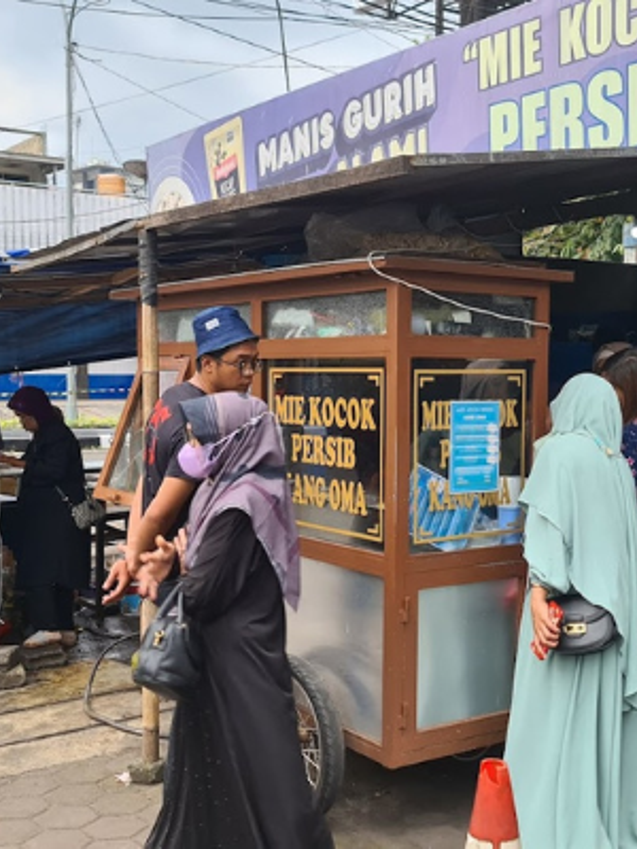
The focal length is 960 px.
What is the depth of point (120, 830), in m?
3.658
